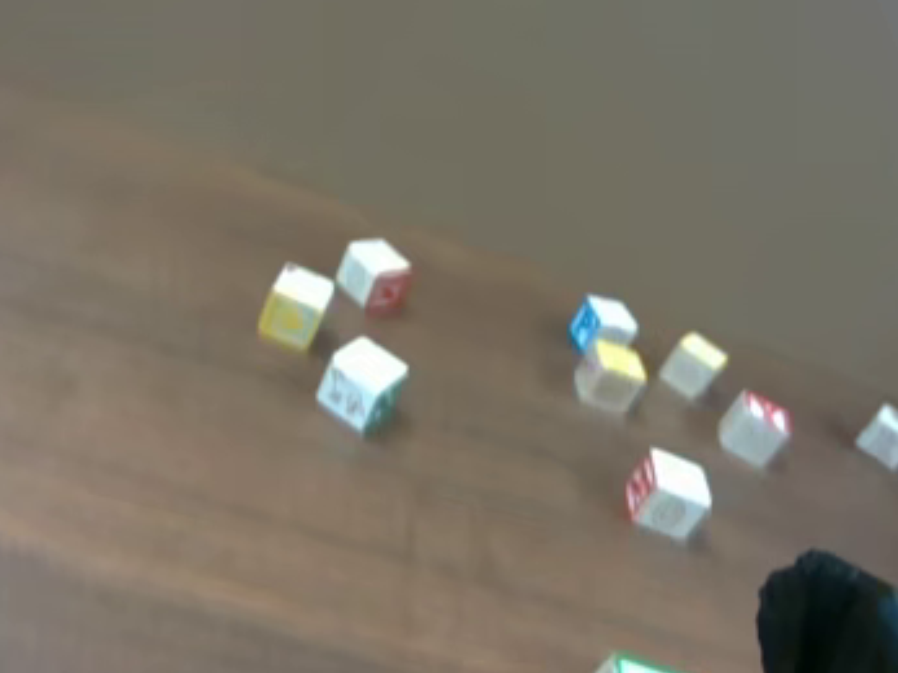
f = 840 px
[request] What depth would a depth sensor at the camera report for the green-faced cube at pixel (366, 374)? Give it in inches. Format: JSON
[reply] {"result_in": 16.2}
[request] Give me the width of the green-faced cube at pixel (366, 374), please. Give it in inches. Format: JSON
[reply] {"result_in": 1.5}
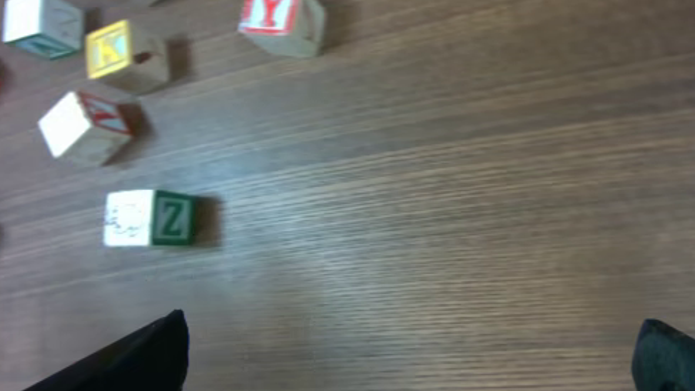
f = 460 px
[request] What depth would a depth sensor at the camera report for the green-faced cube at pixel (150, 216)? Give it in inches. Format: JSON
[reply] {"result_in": 9.4}
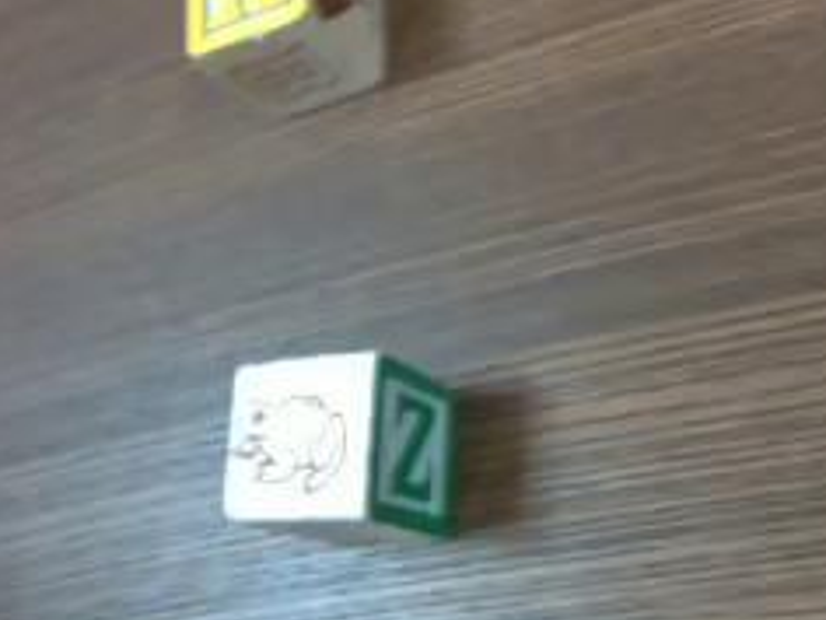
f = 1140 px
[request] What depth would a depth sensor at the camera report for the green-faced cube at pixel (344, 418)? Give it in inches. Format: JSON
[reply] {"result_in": 7.7}
